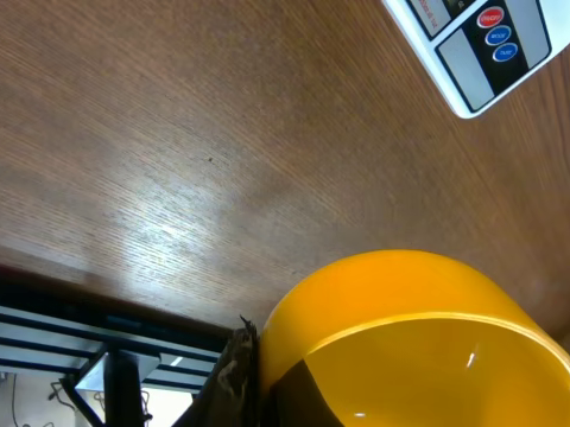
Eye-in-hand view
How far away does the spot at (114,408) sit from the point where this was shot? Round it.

The depth is 25 centimetres.

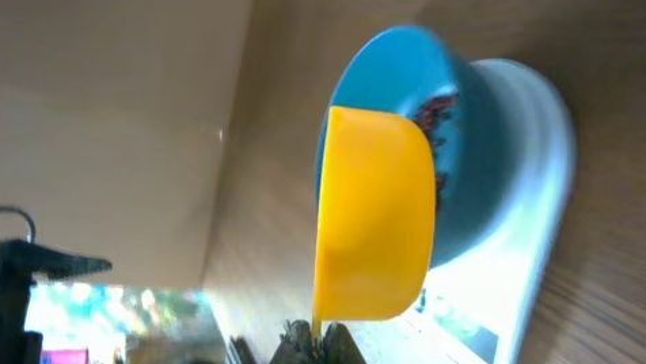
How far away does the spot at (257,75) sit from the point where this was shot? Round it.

The depth is 91 centimetres.

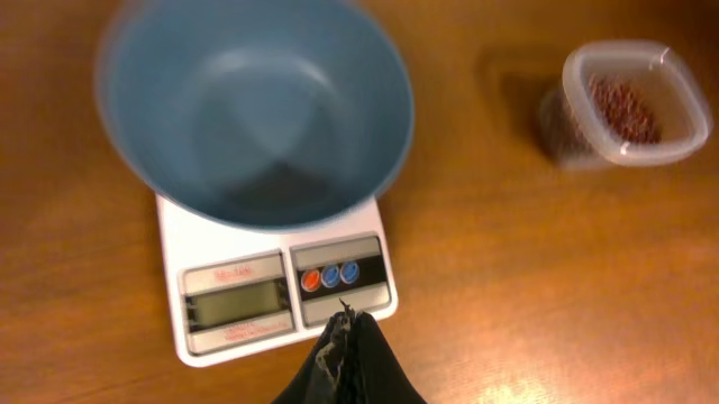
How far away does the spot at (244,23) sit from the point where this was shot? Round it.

The depth is 24 centimetres.

